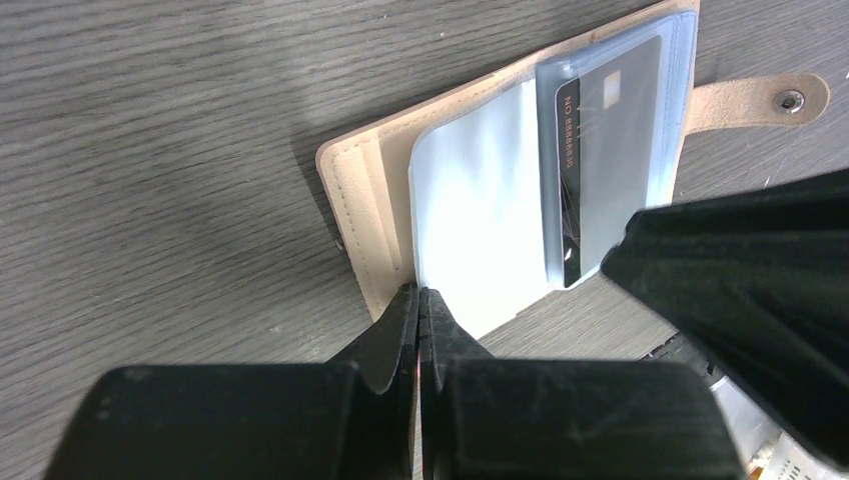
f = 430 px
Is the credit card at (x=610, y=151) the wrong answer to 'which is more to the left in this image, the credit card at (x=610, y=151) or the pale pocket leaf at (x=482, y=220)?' yes
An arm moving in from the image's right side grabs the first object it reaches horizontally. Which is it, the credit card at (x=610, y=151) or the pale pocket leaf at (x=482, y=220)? the credit card
